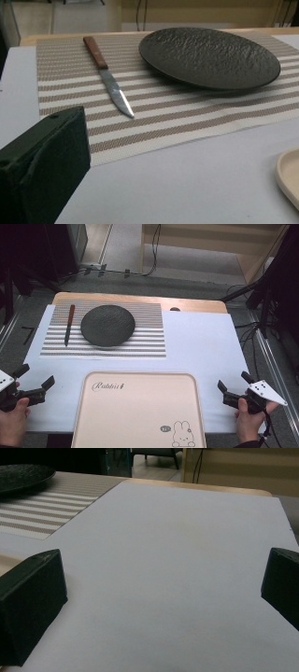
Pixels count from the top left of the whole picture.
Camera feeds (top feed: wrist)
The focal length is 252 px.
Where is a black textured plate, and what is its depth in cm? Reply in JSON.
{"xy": [208, 55], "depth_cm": 39.5}
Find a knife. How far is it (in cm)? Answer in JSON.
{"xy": [107, 75], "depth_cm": 31.9}
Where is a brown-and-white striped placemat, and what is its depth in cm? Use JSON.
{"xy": [200, 111], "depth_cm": 28.8}
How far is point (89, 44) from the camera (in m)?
0.373
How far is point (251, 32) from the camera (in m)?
0.548
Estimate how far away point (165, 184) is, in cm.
20.2
